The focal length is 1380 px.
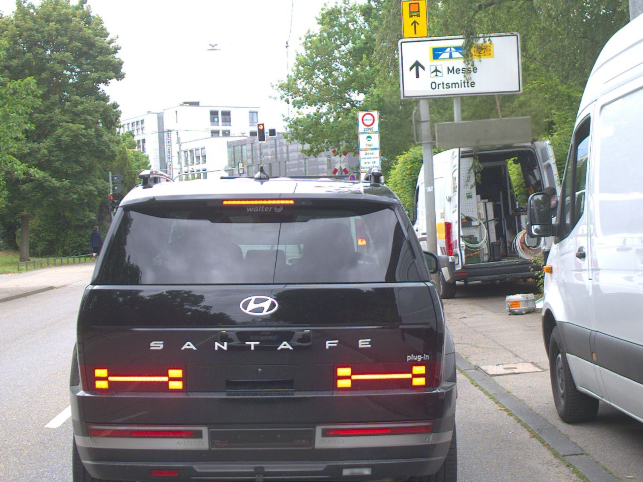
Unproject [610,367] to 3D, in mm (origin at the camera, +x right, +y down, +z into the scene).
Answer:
(1703, 741, 8135)

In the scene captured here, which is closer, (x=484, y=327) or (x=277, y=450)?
(x=277, y=450)

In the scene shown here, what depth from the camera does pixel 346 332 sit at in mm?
5995

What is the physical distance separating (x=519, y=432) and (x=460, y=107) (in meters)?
13.6

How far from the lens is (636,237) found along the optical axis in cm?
754

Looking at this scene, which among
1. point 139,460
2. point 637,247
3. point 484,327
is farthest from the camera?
point 484,327

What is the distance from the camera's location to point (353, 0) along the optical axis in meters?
62.8

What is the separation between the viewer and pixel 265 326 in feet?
19.6

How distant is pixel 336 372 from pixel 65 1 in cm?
5795

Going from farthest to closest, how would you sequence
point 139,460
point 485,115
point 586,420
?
point 485,115 > point 586,420 > point 139,460

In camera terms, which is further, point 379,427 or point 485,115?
point 485,115

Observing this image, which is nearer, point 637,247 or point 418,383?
point 418,383

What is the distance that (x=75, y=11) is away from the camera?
194 feet

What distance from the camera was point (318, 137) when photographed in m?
65.0

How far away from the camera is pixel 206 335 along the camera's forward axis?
5928 mm

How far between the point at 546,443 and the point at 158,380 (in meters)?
4.00

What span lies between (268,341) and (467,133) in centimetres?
1723

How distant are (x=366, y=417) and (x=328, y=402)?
7.3 inches

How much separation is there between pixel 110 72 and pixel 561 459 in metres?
52.0

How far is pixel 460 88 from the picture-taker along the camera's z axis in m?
22.9

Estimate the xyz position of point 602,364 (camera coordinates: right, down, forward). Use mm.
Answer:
(1722, 751, 8467)

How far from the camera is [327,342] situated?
5975 millimetres

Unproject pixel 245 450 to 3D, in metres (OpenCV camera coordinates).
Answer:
(-0.33, 0.90, 5.98)
